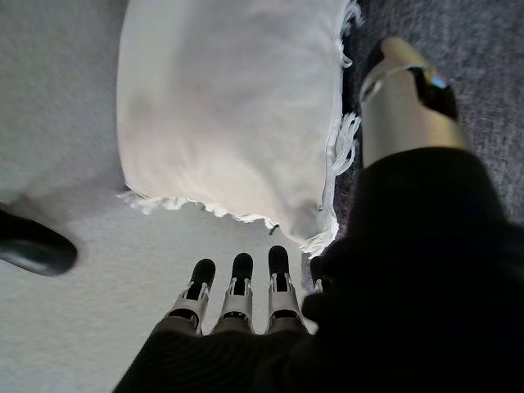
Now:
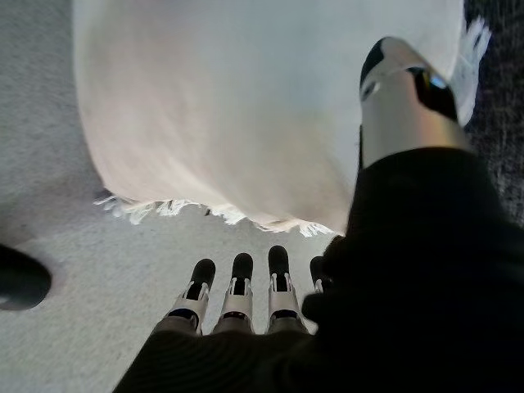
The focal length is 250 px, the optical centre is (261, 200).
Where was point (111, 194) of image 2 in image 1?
[130, 190]
